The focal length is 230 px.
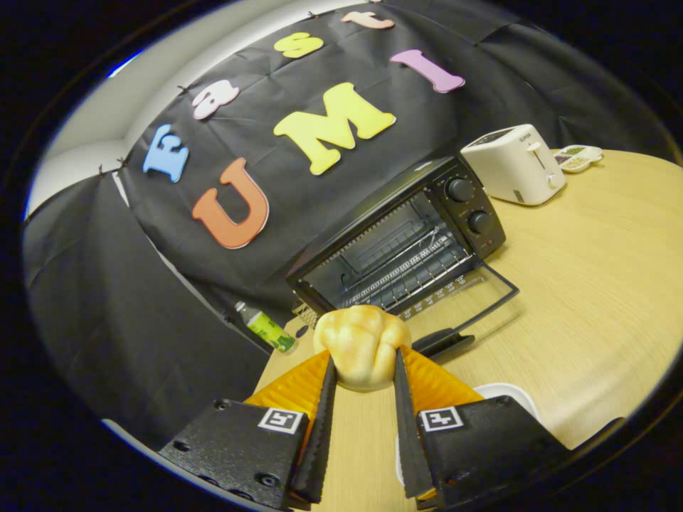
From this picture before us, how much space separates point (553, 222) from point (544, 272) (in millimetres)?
140

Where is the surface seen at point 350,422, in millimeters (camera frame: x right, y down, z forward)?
(5, 269, 247)

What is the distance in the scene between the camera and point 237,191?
765 mm

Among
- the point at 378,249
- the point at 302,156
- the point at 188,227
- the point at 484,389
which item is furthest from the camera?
the point at 188,227

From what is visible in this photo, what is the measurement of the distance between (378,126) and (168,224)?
3.128ft

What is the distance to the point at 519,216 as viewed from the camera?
371 millimetres

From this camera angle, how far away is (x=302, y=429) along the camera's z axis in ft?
0.179

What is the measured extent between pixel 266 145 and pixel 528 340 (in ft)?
3.020

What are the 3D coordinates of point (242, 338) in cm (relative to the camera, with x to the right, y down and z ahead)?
(-42.4, 38.8, 85.6)

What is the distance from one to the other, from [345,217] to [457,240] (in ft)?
0.773

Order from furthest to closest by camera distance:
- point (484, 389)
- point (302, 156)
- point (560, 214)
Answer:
point (302, 156), point (560, 214), point (484, 389)

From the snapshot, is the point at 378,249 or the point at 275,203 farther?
the point at 275,203

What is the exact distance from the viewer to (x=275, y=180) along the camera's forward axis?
736 millimetres

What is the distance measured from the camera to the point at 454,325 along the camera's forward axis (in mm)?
292

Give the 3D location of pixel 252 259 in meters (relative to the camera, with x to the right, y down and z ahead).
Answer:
(-0.328, 0.014, 0.811)

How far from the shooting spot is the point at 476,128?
578 mm

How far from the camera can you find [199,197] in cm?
79.6

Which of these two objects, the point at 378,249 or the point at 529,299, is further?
the point at 378,249

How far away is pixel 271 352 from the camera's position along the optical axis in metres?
0.910

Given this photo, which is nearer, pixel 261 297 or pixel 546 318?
pixel 546 318

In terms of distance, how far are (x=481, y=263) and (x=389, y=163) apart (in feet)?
1.564

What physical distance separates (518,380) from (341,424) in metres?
0.250

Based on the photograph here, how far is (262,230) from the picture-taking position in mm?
778
